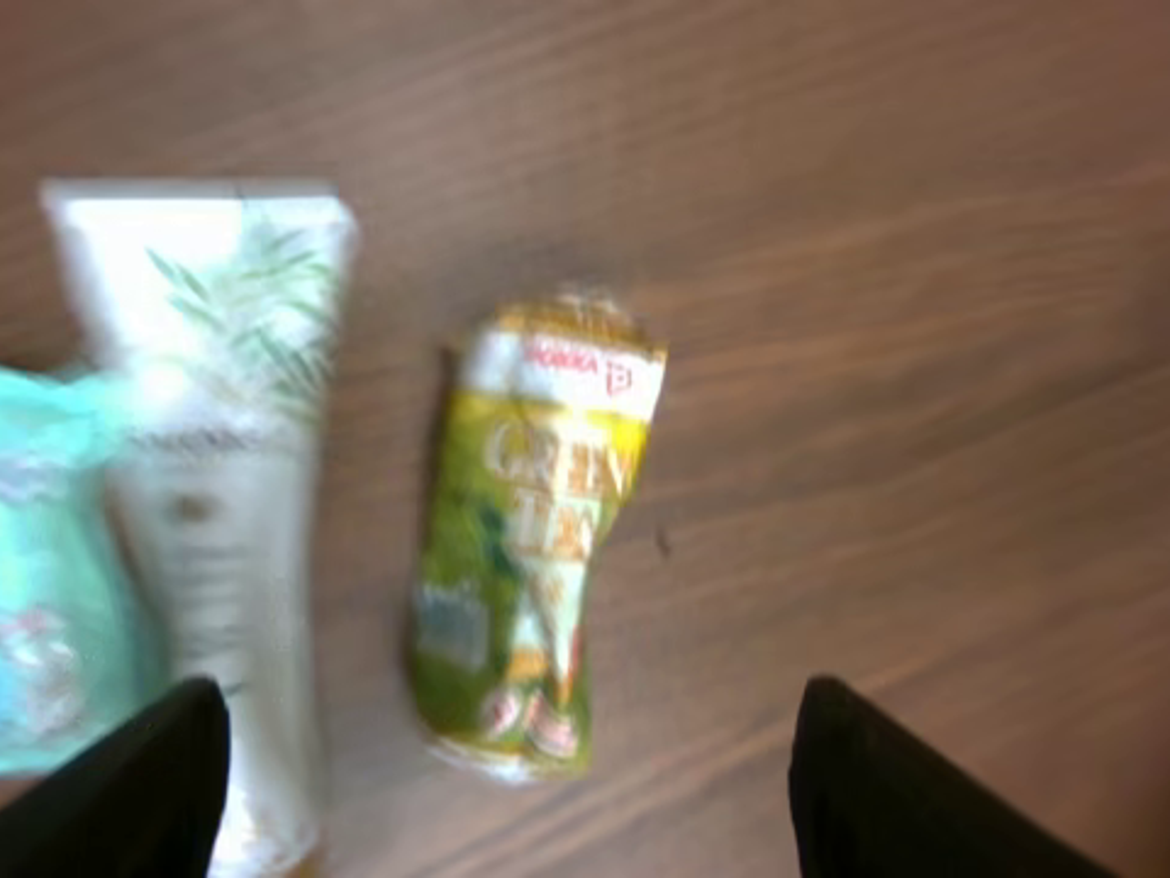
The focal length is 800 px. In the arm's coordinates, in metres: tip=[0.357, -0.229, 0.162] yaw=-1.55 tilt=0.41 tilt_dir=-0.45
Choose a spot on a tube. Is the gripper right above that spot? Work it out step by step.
Tube: at (205, 259)
Spot straight below the gripper: (398, 498)
Gap right in the picture ~ -0.053 m
Gap up in the picture ~ 0.070 m
Picture right, in the arm's axes = (cos(yaw), sin(yaw)) = (cos(-1.55), sin(-1.55)) = (0.021, -1.000)
Picture up, in the arm's axes = (-sin(yaw), cos(yaw)) = (1.000, 0.021)
Move = gap right * picture right + gap up * picture up = -0.053 * (0.021, -1.000) + 0.070 * (1.000, 0.021) = (0.069, 0.054) m
Goal = tip + move = (0.357, -0.229) + (0.069, 0.054) = (0.426, -0.175) m
Length of the move = sqrt(0.069**2 + 0.054**2) = 0.088 m
Lined up (within 0.02 m)? 0.088 >= 0.02, so no
